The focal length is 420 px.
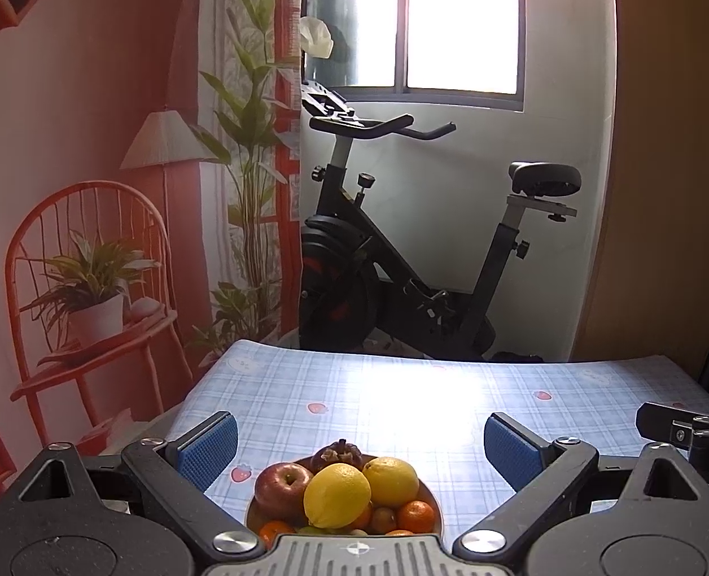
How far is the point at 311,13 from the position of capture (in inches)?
55.84

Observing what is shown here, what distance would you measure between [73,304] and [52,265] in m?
0.08

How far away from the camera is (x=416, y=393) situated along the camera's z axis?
1.828ft

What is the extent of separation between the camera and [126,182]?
0.70 m

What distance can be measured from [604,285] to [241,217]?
809mm

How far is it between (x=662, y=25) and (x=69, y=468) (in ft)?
2.96

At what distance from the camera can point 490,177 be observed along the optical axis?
4.096 feet

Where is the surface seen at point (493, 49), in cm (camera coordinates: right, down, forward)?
(46.6, -82.8, 124.0)

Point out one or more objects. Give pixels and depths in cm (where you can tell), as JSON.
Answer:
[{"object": "table", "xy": [424, 387], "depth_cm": 56.9}, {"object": "exercise bike", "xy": [412, 285], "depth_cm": 107.1}, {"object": "dark brown fruit", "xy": [336, 453], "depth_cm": 38.5}, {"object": "bowl", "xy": [432, 503], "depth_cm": 35.4}, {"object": "red apple", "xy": [283, 488], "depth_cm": 33.3}, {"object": "bright window", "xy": [457, 14]}]

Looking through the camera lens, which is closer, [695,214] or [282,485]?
[282,485]

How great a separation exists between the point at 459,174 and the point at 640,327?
2.565 feet

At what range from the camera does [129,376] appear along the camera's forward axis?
77.5cm

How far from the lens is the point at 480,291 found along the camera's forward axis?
109.3cm

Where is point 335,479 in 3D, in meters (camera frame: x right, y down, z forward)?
(-0.017, 0.156, 0.321)

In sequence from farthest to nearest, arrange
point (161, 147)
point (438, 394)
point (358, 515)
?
point (161, 147) → point (438, 394) → point (358, 515)

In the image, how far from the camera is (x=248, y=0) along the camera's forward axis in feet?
2.68

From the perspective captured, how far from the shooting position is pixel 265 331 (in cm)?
113.6

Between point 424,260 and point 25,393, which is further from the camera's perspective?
point 424,260
